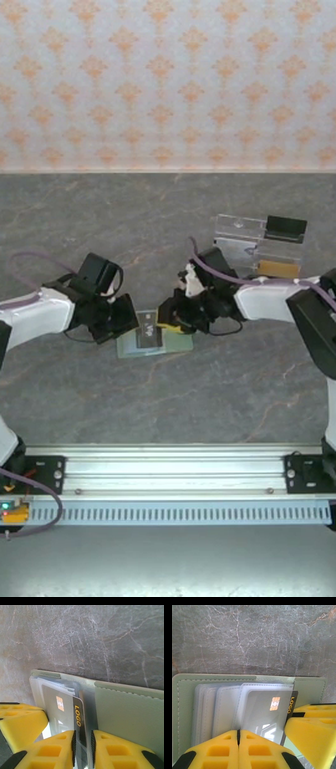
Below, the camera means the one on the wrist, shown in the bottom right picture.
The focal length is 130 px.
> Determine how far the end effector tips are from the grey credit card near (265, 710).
2.8 cm
